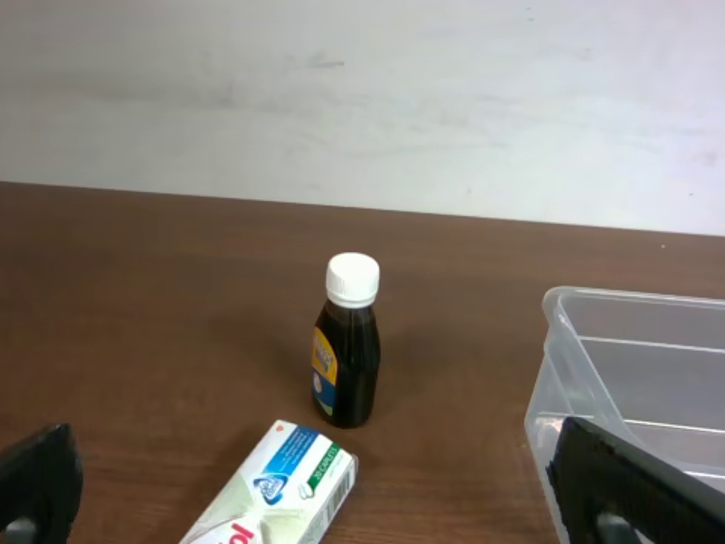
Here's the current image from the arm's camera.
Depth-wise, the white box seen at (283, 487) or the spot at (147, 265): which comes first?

white box seen at (283, 487)

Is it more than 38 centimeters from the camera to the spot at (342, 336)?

No.

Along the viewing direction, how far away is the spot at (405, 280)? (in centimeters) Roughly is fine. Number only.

49

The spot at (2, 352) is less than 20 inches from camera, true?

Yes.

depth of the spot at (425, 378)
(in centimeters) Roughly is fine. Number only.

37

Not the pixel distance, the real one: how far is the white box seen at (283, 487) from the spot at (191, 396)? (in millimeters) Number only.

118

